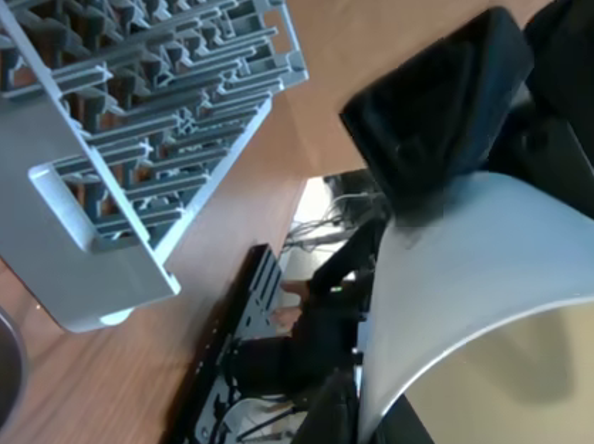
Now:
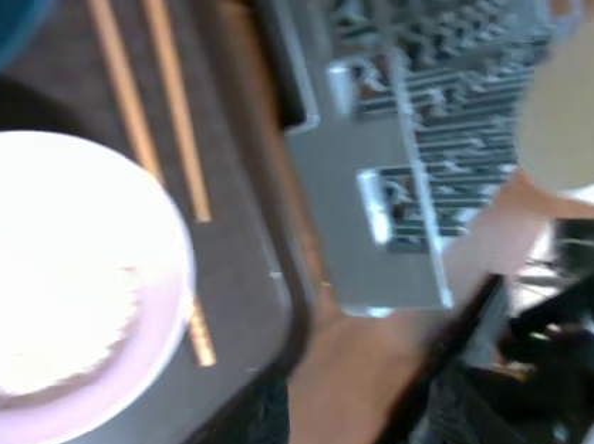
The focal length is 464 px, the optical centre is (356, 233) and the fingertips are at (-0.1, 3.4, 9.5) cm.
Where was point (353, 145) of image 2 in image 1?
[4, 140]
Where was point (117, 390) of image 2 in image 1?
out of view
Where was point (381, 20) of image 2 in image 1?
out of view
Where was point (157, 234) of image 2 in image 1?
out of view
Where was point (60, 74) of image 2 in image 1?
out of view
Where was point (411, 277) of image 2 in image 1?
[127, 273]
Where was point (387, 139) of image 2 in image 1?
[48, 128]
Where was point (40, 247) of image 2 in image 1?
out of view
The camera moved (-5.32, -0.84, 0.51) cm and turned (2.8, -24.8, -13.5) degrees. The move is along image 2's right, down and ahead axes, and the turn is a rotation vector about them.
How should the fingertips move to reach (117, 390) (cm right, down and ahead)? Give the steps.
Same point in image 1: out of view, so can't triangulate
Estimated depth ≈ 19.8 cm
Right of the camera = (x - centre x) * depth / focal length = (117 - 356) * 19.8 / 464 = -10.2 cm
Down from the camera = (y - centre y) * depth / focal length = (390 - 233) * 19.8 / 464 = 6.7 cm
Offset = (right, down, depth) - fingertips = (-10.2, 6.7, 19.8) - (-0.1, 3.4, 9.5) = (-10.1, 3.3, 10.3) cm
Between the fingers? no
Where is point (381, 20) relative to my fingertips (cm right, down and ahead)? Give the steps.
Same point in image 1: out of view, so can't triangulate
Estimated depth ≈ 25.5 cm
Right of the camera = (x - centre x) * depth / focal length = (381 - 356) * 25.5 / 464 = 1.4 cm
Down from the camera = (y - centre y) * depth / focal length = (20 - 233) * 25.5 / 464 = -11.7 cm
Offset = (right, down, depth) - fingertips = (1.4, -11.7, 25.5) - (-0.1, 3.4, 9.5) = (1.5, -15.1, 16.0) cm
Between the fingers? no
